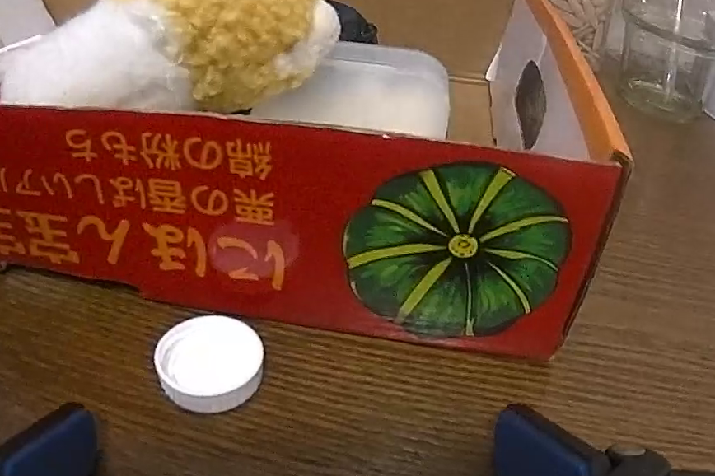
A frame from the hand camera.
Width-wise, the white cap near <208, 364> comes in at 3.1 centimetres.
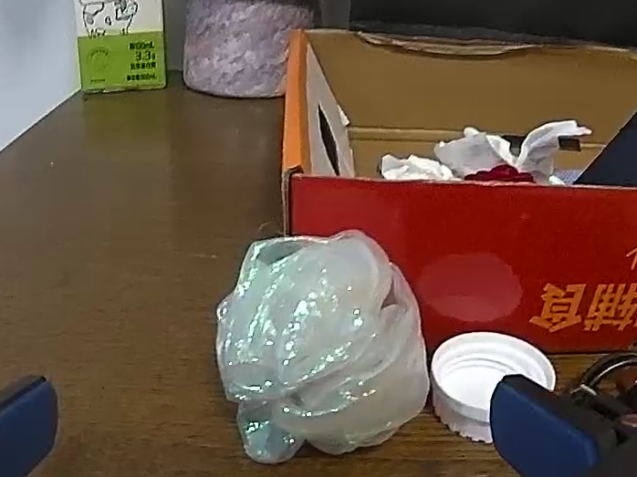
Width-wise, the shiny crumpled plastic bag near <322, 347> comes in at 5.9 centimetres.
